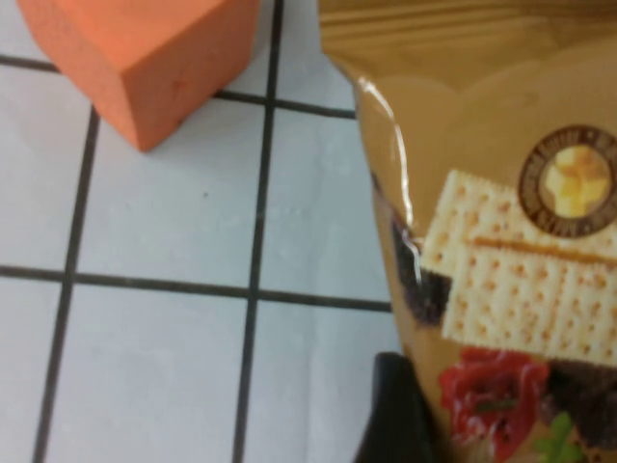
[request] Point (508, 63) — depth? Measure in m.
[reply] ~0.089 m
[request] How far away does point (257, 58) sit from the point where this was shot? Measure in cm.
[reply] ~14.2 cm
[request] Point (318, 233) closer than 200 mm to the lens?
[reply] yep
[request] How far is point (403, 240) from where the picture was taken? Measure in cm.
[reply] ~9.3 cm
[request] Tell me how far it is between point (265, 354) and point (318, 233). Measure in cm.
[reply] ~3.0 cm
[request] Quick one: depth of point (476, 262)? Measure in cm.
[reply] ~9.0 cm
